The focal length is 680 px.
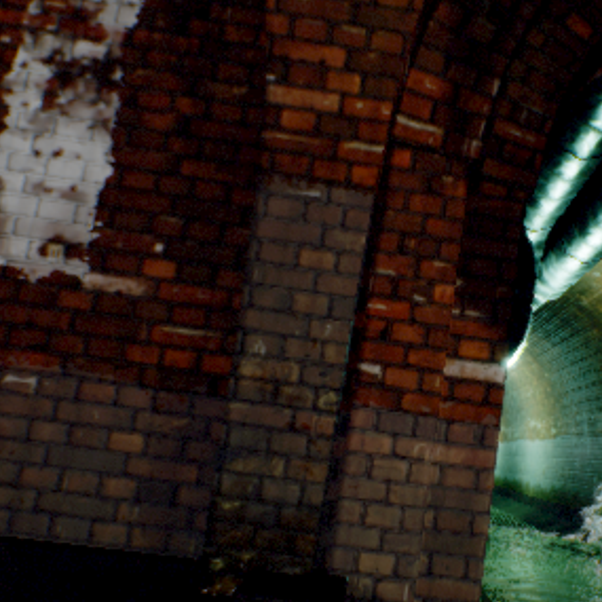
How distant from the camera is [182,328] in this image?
2.99 metres

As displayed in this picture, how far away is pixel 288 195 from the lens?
285 centimetres

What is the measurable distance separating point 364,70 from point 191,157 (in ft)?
2.75

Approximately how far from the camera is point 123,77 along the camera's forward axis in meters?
3.27

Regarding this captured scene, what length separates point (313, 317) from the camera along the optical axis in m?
2.74

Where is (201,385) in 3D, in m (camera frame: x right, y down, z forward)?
(-0.39, 0.37, 2.93)

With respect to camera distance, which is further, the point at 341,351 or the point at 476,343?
the point at 476,343

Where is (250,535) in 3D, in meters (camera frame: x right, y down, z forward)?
(-0.18, 0.90, 2.59)

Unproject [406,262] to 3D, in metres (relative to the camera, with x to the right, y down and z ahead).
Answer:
(0.46, -0.15, 2.84)

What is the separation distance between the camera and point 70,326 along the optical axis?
10.00ft

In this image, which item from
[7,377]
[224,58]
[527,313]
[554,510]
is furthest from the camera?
[554,510]

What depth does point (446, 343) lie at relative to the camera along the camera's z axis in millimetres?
2739

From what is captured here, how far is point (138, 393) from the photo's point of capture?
2951mm

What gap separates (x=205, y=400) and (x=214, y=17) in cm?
171

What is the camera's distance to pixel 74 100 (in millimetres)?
3269

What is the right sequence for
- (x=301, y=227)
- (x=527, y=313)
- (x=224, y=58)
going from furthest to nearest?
(x=527, y=313) → (x=224, y=58) → (x=301, y=227)

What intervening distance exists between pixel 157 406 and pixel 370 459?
91 centimetres

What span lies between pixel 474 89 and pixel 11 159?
6.54 ft

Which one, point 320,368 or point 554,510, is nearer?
point 320,368

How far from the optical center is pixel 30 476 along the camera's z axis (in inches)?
115

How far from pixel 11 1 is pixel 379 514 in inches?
108

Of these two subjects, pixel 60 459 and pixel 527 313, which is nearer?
pixel 60 459

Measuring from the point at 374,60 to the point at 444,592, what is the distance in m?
2.23
